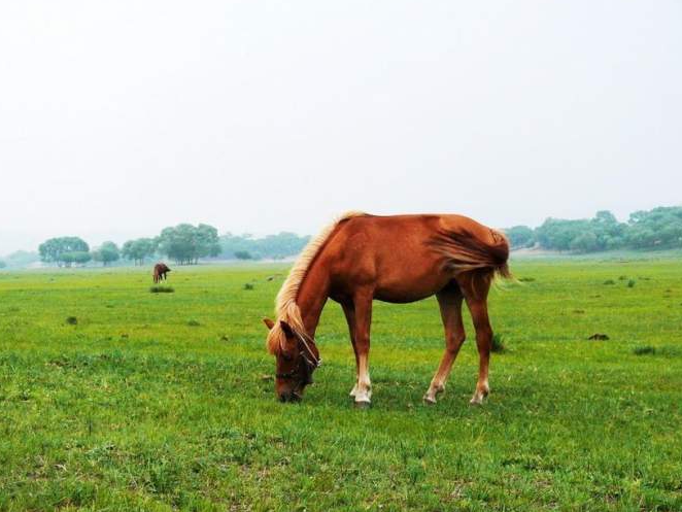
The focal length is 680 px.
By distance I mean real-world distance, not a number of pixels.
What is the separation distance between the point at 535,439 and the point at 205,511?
387 cm

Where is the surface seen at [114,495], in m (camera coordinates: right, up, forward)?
(-1.69, -1.79, 5.05)

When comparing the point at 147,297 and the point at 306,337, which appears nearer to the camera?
the point at 306,337

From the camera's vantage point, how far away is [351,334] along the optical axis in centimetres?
987

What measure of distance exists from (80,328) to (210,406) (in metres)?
11.8

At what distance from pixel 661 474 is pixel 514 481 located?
4.58ft

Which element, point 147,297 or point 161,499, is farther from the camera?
point 147,297

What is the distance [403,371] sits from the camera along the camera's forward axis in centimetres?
1171

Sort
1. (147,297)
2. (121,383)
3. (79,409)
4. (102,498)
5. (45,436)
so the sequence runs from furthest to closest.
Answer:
(147,297) → (121,383) → (79,409) → (45,436) → (102,498)

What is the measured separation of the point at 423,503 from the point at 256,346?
1003 cm

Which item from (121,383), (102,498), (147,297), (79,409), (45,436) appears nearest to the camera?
(102,498)

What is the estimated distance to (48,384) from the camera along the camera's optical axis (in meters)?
8.96

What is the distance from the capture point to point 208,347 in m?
14.6

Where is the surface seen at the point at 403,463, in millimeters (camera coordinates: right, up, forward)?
(571, -1898, 6199)

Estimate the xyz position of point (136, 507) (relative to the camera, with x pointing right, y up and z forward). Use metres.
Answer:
(-1.48, -1.82, 4.90)

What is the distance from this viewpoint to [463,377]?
448 inches

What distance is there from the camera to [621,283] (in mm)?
38664

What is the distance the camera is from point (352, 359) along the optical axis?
524 inches

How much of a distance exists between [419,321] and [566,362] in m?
8.55

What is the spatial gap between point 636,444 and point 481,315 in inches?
120

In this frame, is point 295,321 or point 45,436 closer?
point 45,436

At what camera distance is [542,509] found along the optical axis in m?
5.25

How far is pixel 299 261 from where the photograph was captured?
9.43m
